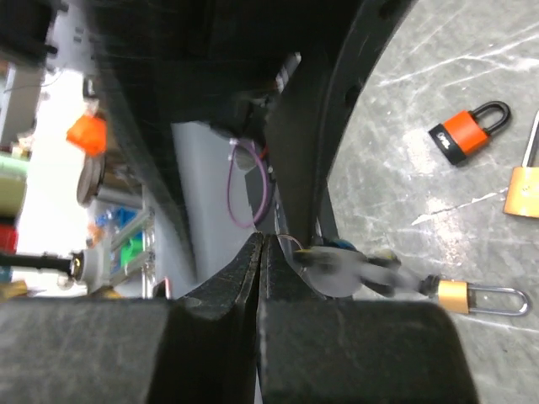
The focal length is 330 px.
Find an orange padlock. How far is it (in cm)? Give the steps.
Location: (459, 138)
Endpoints: (462, 111), (485, 143)
Size in the image = sqrt((485 - 462)^2 + (143 - 111)^2) = 39 px
True size ≈ 4.1 cm
Depth = focal length * true size / size in the image = 330 * 4.1 / 39 = 34.7 cm
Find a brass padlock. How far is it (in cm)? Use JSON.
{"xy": [523, 194], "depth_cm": 29.6}
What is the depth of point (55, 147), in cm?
228.5
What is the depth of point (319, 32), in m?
0.117
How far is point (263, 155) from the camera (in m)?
0.585
